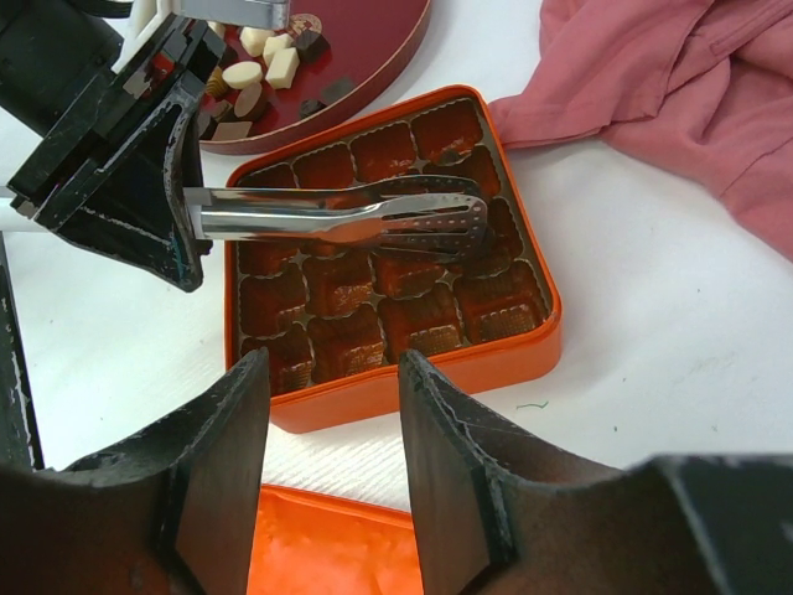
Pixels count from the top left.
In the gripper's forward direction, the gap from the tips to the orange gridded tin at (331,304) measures 13.8 centimeters.
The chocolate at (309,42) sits 41.7 centimeters from the gripper's fingertips.
